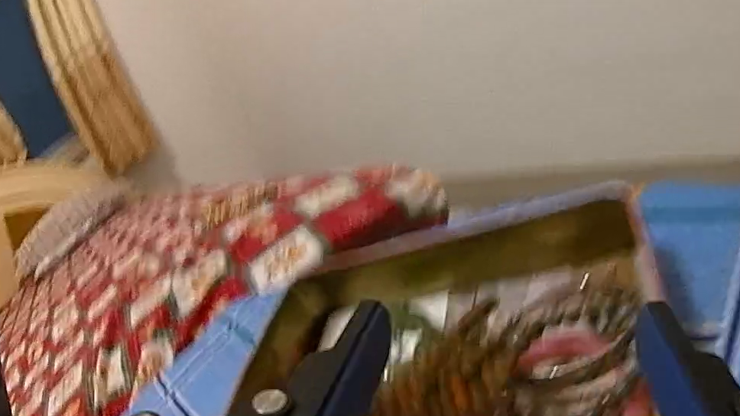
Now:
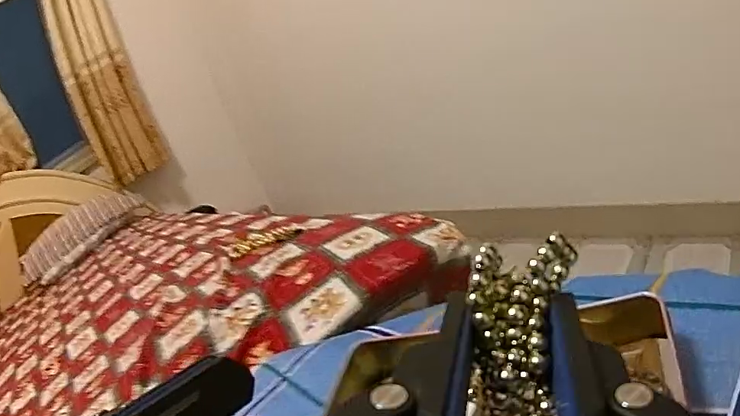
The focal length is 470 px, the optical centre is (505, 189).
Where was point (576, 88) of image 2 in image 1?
[561, 44]
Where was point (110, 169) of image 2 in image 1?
[100, 157]
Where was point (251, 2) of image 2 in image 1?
out of view
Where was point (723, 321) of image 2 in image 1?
[712, 232]
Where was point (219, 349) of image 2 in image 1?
[181, 308]
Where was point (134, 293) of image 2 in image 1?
[115, 269]
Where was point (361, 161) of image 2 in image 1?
[349, 133]
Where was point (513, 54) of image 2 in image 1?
[496, 13]
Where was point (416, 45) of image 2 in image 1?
[398, 10]
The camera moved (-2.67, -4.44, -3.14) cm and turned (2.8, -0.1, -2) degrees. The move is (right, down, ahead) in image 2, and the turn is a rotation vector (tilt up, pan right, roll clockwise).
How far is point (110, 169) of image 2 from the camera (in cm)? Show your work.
Match in image 1: (100, 157)
Lens distortion: too large to triangulate
Estimated depth ≈ 153.3 cm
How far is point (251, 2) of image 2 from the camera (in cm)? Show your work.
Match in image 1: out of view, so can't triangulate
Estimated depth ≈ 158.0 cm
